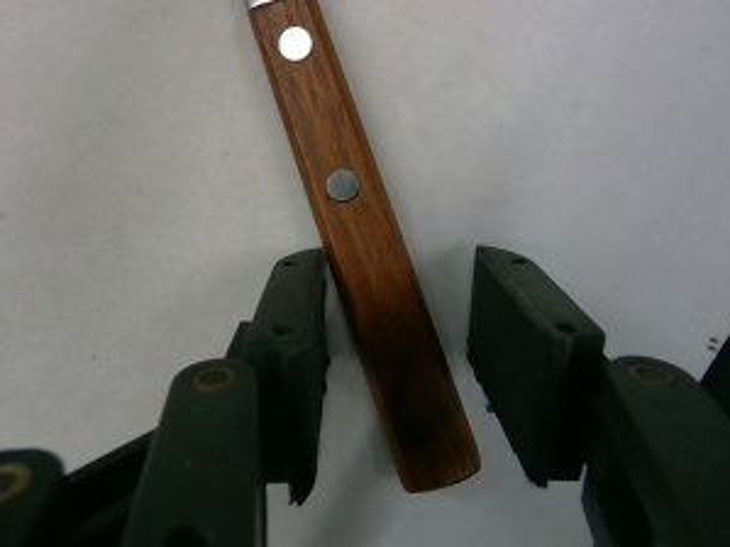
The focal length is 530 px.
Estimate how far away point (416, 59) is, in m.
0.107
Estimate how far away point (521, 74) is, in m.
0.108
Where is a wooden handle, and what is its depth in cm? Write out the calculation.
Position in the image: (389, 321)
Edges: (328, 254), (400, 230)
Span in the image = √((400 − 328)² + (254 − 230)²) = 76 px
Real span ≈ 1.4 cm
Depth = focal length × real span ÷ span in the image = 530 × 1.4 ÷ 76 = 9.8 cm
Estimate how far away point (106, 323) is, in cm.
11.1
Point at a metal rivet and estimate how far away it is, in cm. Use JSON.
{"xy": [343, 184], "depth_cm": 9.8}
